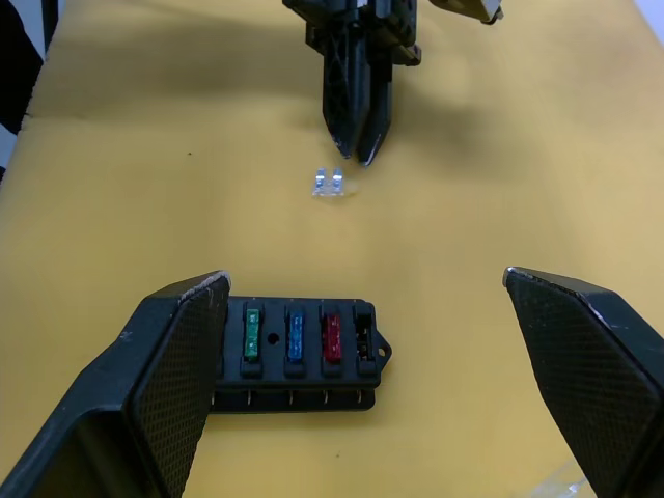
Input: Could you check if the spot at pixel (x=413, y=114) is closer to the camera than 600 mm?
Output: Yes
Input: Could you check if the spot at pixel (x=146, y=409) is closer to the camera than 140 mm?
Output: Yes
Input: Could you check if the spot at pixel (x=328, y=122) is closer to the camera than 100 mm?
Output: No
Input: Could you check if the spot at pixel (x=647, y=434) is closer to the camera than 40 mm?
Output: No
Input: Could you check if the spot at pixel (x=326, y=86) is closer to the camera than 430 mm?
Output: Yes
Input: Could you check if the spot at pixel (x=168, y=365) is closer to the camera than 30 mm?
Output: No
